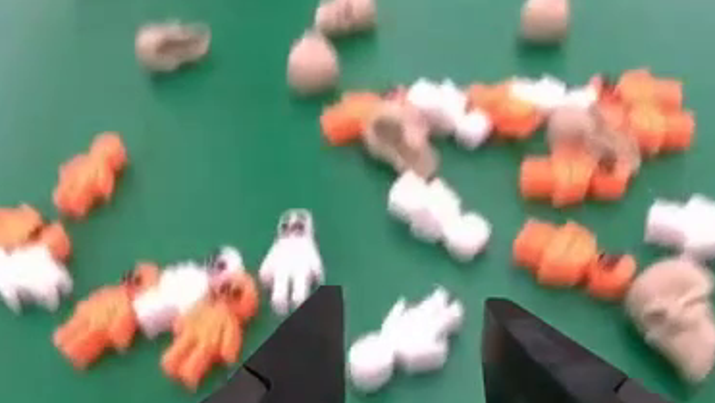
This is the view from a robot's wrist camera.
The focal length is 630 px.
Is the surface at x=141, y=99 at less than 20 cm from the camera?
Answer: No
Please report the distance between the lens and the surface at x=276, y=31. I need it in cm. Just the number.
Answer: 31.1
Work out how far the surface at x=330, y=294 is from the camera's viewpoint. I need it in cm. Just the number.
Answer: 10.6
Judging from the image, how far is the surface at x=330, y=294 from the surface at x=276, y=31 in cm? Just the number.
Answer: 23.0
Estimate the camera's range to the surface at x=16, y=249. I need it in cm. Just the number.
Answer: 20.2
